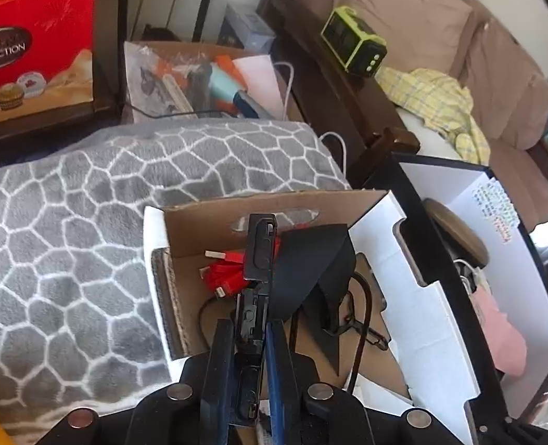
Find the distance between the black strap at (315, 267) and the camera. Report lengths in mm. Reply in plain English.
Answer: The distance from the camera to the black strap at (315, 267) is 188 millimetres.
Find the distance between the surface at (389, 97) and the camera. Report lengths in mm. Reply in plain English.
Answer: The distance from the camera to the surface at (389, 97) is 743 millimetres.
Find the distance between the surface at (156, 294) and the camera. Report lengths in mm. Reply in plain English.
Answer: The distance from the camera to the surface at (156, 294) is 145 millimetres.
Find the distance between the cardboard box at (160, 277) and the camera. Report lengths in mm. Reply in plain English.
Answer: The distance from the camera to the cardboard box at (160, 277) is 149 millimetres.
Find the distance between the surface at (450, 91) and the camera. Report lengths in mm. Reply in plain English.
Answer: The distance from the camera to the surface at (450, 91) is 737 millimetres.
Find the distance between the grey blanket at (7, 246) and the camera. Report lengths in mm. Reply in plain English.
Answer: The distance from the camera to the grey blanket at (7, 246) is 167 millimetres.
